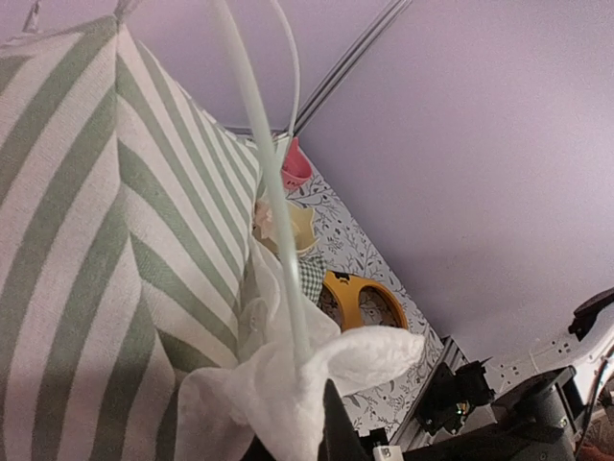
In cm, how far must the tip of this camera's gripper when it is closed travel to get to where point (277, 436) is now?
3.1

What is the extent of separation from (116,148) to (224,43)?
22.26 inches

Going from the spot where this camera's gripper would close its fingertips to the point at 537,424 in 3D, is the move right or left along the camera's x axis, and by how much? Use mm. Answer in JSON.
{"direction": "right", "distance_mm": 195}

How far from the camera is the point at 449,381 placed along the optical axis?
22.70 inches

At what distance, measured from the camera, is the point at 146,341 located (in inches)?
3.30

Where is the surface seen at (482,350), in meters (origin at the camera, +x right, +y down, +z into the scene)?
(0.457, 0.318, 0.715)

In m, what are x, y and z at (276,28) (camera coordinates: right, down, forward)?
(-0.055, -0.398, 0.577)

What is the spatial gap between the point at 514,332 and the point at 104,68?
34.42 inches

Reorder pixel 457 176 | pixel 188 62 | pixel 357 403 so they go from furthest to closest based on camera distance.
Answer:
1. pixel 457 176
2. pixel 188 62
3. pixel 357 403

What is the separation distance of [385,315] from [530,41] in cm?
70.0

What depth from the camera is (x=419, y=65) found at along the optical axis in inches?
27.74

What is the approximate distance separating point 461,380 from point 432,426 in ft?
0.352

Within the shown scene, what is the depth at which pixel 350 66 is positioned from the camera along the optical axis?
805mm

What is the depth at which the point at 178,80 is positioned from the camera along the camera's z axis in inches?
21.39

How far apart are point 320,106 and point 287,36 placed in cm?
29.5

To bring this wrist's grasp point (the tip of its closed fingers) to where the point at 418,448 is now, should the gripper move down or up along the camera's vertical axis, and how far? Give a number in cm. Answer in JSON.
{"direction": "down", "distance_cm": 14.1}

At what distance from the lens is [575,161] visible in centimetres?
52.7

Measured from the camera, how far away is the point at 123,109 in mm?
79

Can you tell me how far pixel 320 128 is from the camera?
2.970ft

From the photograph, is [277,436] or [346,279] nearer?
[277,436]

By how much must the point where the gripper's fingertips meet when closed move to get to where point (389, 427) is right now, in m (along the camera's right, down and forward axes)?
(0.148, 0.296, 0.385)

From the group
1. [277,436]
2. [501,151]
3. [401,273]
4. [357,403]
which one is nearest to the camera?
[277,436]

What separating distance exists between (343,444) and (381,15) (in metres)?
0.891

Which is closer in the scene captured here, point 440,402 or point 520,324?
point 440,402

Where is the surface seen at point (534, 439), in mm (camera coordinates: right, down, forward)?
(167, 155, 161)

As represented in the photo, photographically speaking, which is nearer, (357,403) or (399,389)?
(357,403)

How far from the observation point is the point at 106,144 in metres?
0.074
